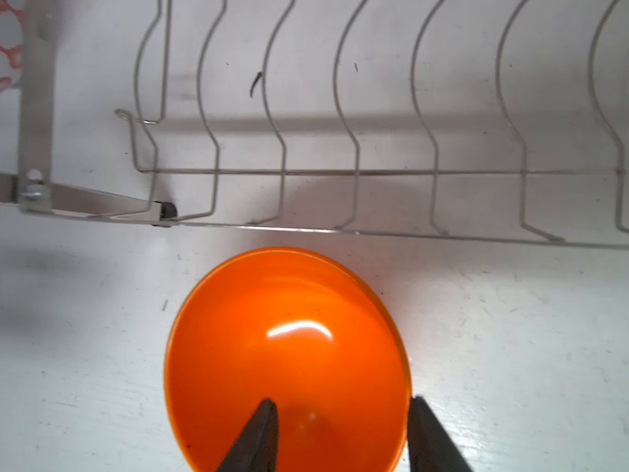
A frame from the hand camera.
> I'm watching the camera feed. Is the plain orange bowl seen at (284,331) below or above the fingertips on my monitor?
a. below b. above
b
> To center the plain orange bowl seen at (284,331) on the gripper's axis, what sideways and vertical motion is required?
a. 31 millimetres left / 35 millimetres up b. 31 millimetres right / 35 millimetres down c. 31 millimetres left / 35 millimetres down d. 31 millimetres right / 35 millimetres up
c
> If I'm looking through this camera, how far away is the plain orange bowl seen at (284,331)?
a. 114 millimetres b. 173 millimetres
b
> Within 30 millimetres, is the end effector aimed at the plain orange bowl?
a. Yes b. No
b
